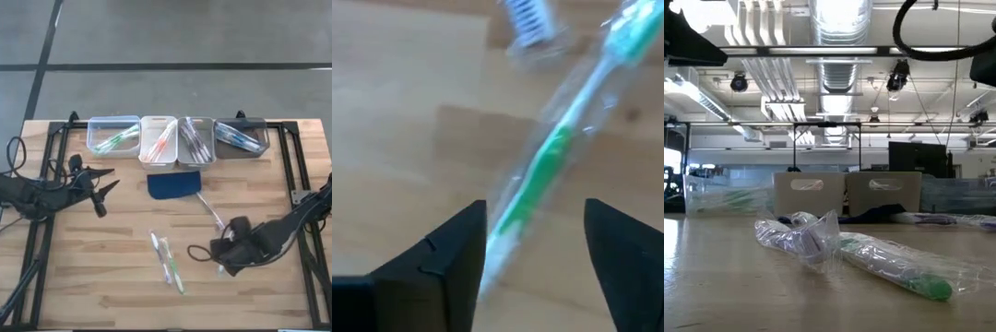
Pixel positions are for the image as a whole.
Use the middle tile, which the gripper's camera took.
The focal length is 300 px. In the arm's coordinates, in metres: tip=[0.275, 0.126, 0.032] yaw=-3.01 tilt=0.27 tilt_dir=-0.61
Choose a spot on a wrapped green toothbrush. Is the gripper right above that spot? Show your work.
Wrapped green toothbrush: pixel (542, 175)
Going straight down, the gripper lands at: (551, 186)
Offset right in the picture ≈ -0.004 m
Offset up in the picture ≈ 0.006 m
Picture right, in the arm's axes = (cos(yaw), sin(yaw)) = (cos(-3.01), sin(-3.01)) = (-0.991, -0.131)
Picture up, in the arm's axes = (-sin(yaw), cos(yaw)) = (0.131, -0.991)
Move = offset right * picture right + offset up * picture up = -0.004 * (-0.991, -0.131) + 0.006 * (0.131, -0.991) = (0.005, -0.005) m
New position = tip + move = (0.275, 0.126) + (0.005, -0.005) = (0.280, 0.121) m
Length of the move = sqrt(0.005^2 + (-0.005)^2) = 0.007 m
Lined up (within 0.02 m)? 0.007 < 0.02, so yes
